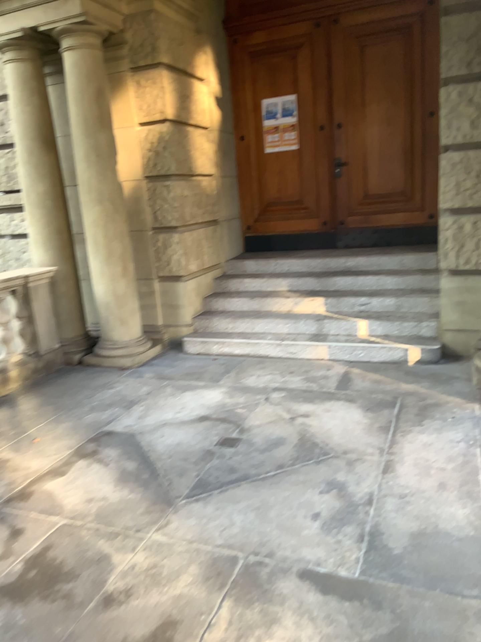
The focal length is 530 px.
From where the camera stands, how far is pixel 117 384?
4648mm

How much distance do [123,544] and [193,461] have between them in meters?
0.79

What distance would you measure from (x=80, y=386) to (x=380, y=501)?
9.63 ft

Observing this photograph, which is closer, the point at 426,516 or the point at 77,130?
the point at 426,516

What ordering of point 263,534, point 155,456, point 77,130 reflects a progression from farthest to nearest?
1. point 77,130
2. point 155,456
3. point 263,534

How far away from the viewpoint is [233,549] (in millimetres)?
2373

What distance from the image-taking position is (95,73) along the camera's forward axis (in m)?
4.79

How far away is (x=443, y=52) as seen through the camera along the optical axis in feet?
13.8

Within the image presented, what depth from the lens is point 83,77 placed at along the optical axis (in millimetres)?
4703

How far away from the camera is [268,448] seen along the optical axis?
3.29 metres

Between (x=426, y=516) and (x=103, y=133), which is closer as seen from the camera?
(x=426, y=516)

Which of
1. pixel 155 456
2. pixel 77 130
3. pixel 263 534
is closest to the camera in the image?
pixel 263 534

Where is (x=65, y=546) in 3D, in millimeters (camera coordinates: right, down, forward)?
(-818, 1092, 2482)

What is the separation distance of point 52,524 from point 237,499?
94cm

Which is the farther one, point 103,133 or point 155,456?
point 103,133

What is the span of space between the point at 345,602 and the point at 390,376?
2.50 metres

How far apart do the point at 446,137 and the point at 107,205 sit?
3021mm

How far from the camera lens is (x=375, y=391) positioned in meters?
4.05

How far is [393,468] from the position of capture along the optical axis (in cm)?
294

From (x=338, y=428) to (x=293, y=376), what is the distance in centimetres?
106

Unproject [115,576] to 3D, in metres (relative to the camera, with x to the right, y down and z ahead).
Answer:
(-0.53, 1.12, 2.26)

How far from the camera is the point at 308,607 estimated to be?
2021mm

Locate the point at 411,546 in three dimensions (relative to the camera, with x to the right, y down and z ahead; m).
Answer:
(0.74, 1.01, 2.30)
